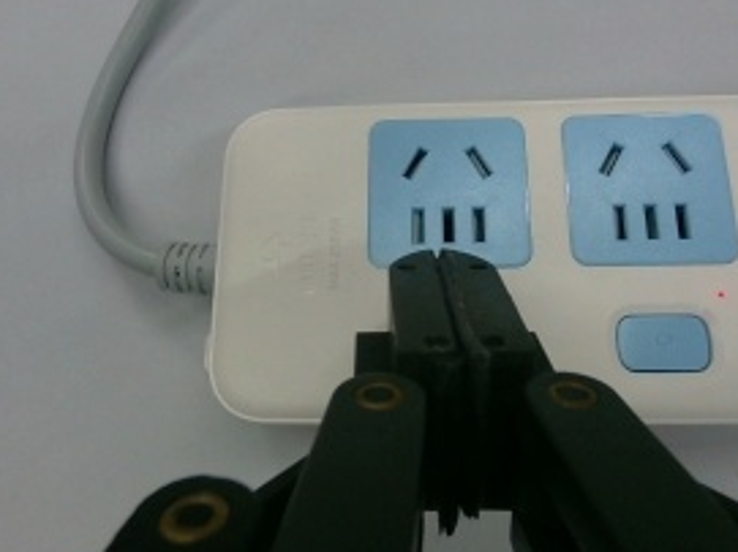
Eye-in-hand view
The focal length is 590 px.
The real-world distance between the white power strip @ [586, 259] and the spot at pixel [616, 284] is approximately 0.8 cm.
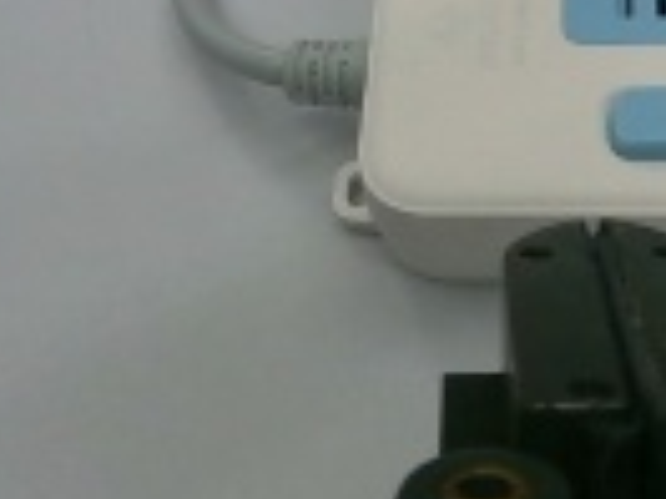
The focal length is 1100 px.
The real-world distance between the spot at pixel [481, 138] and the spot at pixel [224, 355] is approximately 6.2 cm.
